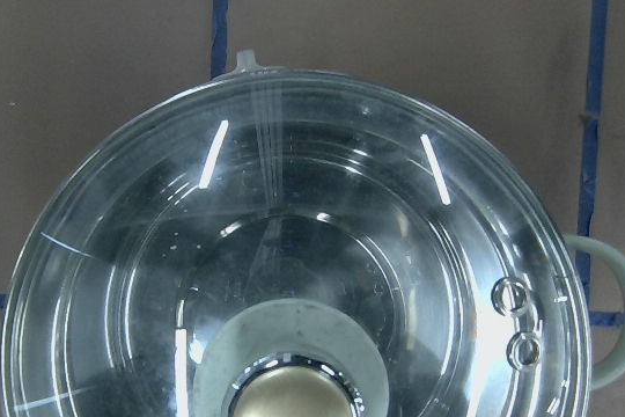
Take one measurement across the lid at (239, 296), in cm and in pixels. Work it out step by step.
Real span ≈ 23.1 cm
Edges: (9, 298), (580, 295)
Span in the image = sqrt((580 - 9)^2 + (298 - 295)^2) = 571 px
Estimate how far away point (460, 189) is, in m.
0.22
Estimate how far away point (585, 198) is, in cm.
34.6
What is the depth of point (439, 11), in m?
0.34
